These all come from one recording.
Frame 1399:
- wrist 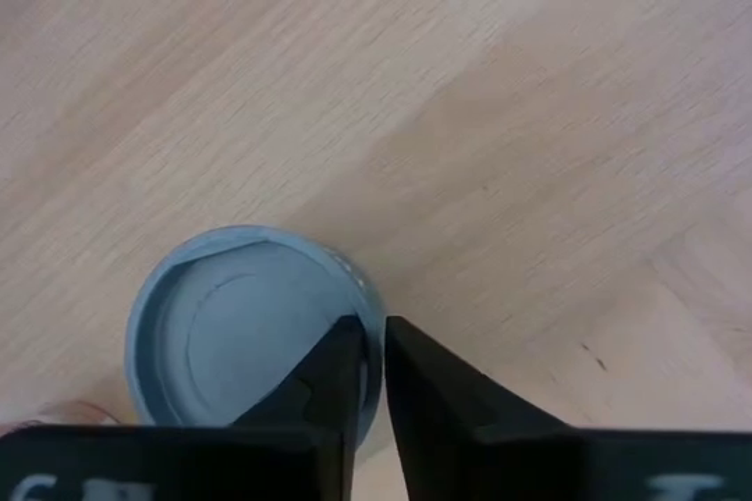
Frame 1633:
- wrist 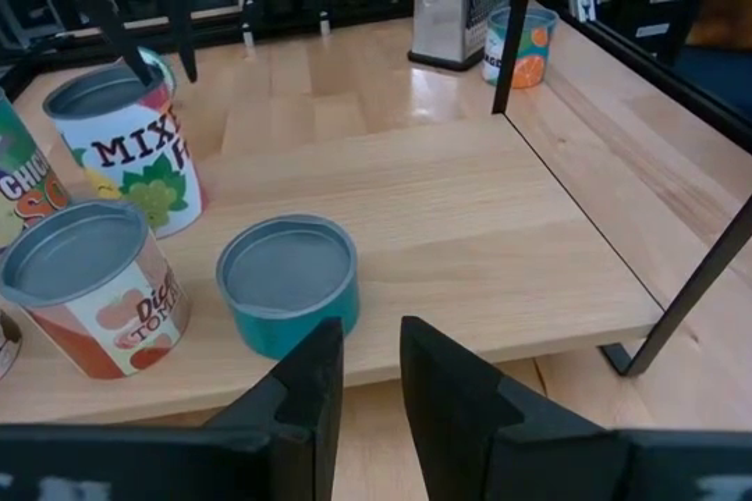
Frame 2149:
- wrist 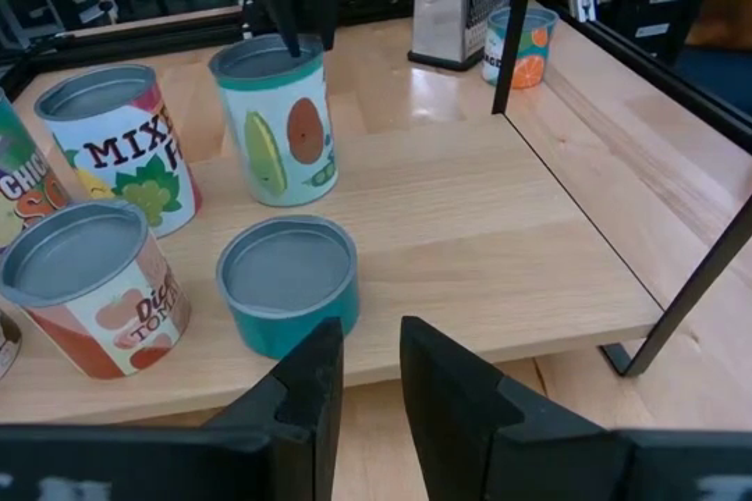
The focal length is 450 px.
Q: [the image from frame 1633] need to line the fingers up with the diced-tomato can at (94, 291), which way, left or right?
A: Left.
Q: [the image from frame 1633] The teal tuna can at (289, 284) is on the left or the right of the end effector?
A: Left.
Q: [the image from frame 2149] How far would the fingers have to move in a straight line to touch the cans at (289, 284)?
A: 0.099 m.
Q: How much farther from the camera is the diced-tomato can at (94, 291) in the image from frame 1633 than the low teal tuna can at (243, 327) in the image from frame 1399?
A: 0.060 m.
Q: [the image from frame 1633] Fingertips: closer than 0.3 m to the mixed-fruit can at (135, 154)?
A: Yes.
